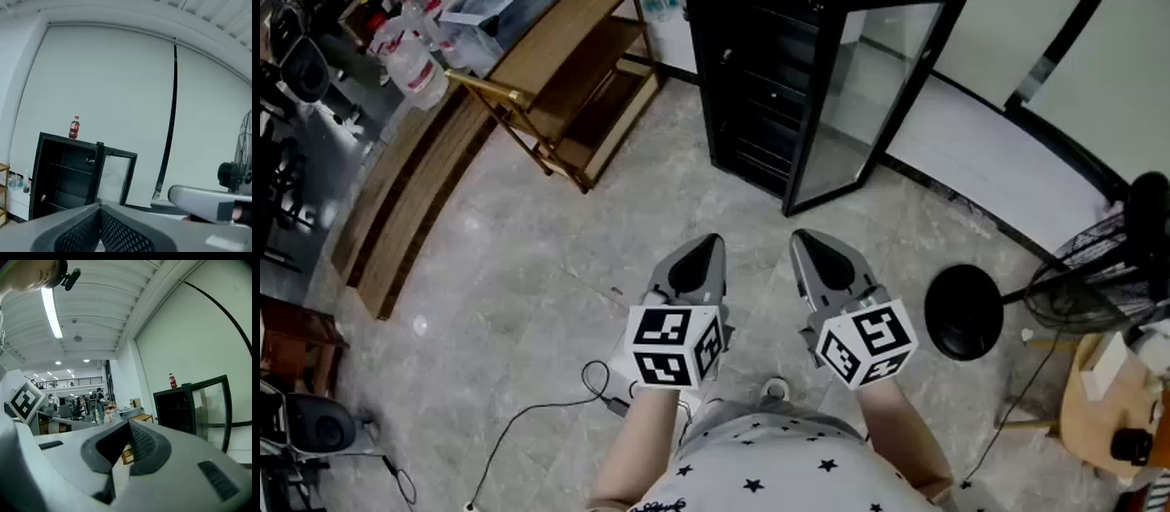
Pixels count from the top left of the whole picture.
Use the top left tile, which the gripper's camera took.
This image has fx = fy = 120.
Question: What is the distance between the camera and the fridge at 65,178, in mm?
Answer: 814 millimetres

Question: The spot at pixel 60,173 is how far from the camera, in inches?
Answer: 32.1 inches

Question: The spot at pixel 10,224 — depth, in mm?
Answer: 620 millimetres

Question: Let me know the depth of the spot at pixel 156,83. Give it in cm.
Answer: 138.7 centimetres

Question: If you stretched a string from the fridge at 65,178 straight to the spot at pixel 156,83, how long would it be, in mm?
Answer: 1340 millimetres

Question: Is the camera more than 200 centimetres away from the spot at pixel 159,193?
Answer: no

